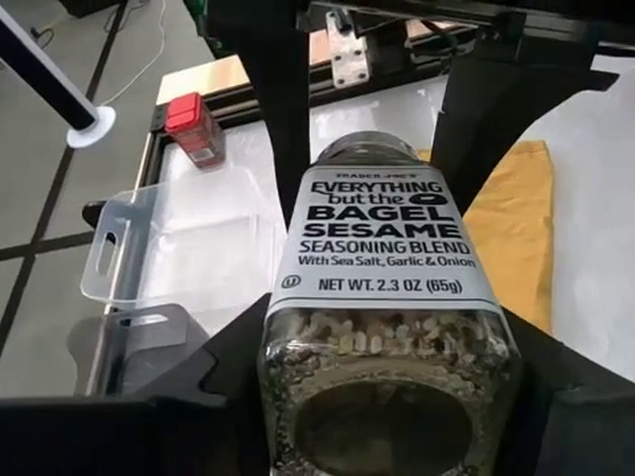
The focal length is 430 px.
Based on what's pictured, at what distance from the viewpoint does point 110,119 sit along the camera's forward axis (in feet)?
7.56

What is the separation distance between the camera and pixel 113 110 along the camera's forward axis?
92.81 inches

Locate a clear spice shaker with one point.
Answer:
[381,251]

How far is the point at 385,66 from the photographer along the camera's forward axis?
23.02 inches

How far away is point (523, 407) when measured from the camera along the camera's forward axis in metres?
0.07

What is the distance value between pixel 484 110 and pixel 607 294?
0.34m

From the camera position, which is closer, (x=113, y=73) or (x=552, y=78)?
(x=552, y=78)

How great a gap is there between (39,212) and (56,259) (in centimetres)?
36.5

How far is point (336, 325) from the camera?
67 millimetres

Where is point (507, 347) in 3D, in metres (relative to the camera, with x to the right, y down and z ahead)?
(0.029, 0.017, 0.064)

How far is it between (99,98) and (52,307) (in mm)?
1309

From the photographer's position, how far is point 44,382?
1548 mm

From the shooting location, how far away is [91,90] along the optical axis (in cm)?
253.2

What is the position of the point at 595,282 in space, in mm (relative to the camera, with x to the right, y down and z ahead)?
(257, 41, 386)

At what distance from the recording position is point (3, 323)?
1760 mm

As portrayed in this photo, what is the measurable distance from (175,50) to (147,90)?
0.33 m

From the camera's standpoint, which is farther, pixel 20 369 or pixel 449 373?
pixel 20 369

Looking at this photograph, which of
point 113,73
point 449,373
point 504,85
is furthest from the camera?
point 113,73
